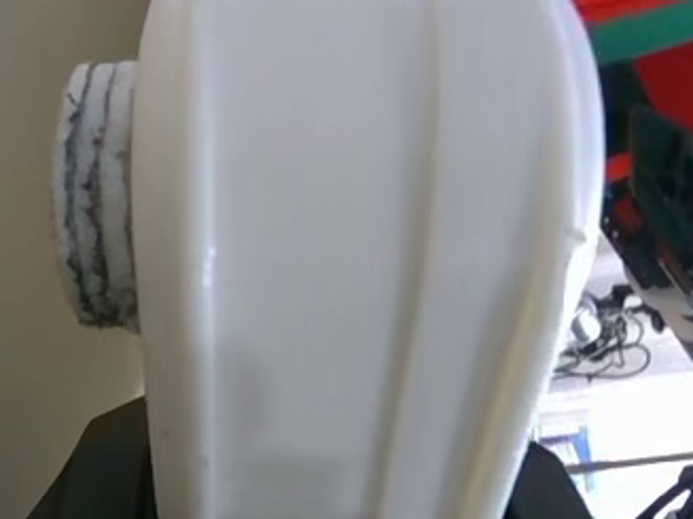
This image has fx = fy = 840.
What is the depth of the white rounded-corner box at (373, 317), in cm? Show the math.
True size ≈ 3.6 cm
Edge pixels: (85, 317), (569, 317)
Size in the image = 569 - 85 = 484 px
Distance from the camera = focal length · true size / size in the image = 840 · 3.6 / 484 = 6.2 cm
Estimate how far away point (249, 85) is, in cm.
5.7
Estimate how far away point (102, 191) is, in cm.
6.4
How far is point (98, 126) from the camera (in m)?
0.06
